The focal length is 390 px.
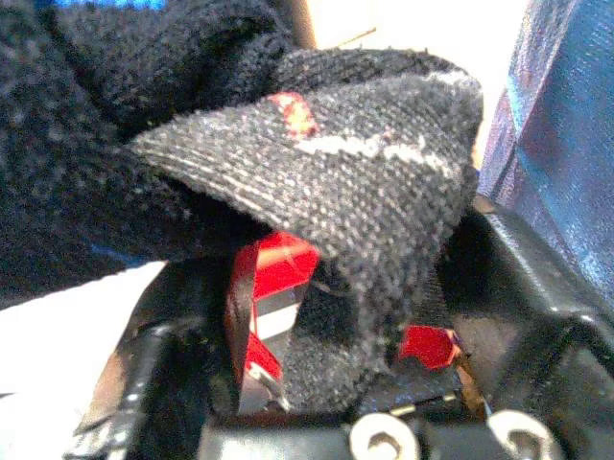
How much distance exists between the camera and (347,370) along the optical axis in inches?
2.55

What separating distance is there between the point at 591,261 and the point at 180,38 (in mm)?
225

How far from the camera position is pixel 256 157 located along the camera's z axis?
0.175 ft

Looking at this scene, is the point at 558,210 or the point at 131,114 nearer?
the point at 131,114

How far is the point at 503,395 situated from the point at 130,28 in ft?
0.265

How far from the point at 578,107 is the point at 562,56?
0.027 meters

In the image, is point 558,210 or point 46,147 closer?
point 46,147

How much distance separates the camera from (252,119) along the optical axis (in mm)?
56

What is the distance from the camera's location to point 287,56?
6.3 centimetres

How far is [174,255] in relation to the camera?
5.9 cm

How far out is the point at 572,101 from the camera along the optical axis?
18.6 cm

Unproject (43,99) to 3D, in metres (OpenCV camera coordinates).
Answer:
(-0.034, -0.016, 0.049)

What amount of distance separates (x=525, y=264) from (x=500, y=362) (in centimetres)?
1.7

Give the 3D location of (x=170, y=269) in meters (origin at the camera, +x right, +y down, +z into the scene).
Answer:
(-0.024, 0.007, 0.068)

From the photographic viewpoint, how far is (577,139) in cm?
19.0

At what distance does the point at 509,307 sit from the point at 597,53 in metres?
0.163

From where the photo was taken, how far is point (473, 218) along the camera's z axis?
7.1 centimetres

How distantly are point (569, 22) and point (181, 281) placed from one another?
216mm

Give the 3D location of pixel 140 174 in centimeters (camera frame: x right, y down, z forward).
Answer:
(-2.3, -0.7, 5.4)

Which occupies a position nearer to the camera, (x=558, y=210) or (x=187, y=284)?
(x=187, y=284)

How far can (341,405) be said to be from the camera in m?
0.066
